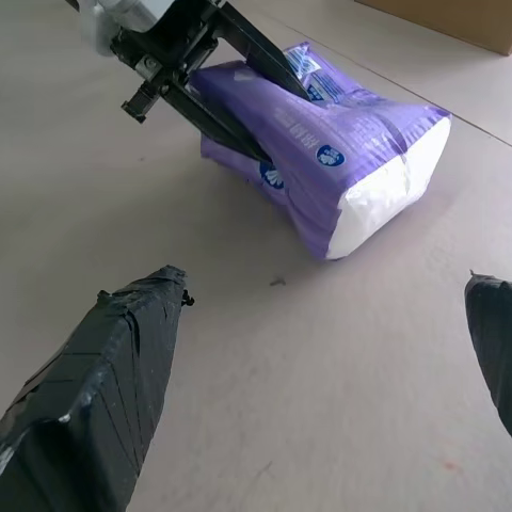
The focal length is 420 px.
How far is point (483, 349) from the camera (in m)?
0.092
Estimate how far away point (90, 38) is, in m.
0.198
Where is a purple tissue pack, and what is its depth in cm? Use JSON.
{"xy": [355, 154], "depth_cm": 19.0}
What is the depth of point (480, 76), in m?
0.335
